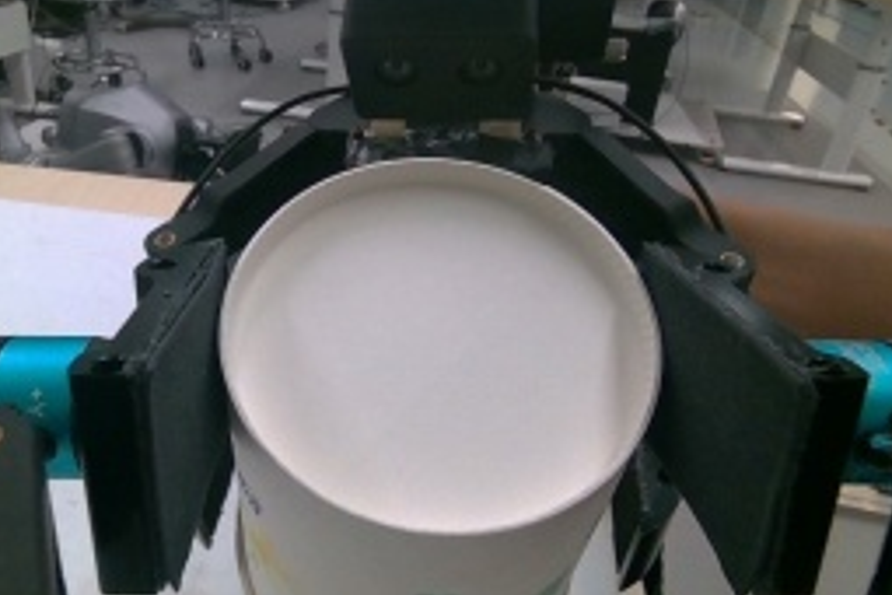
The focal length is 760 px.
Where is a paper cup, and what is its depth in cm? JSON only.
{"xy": [442, 355], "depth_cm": 9.0}
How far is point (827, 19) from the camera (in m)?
3.193
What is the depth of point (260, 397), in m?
0.087
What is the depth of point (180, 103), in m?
2.849
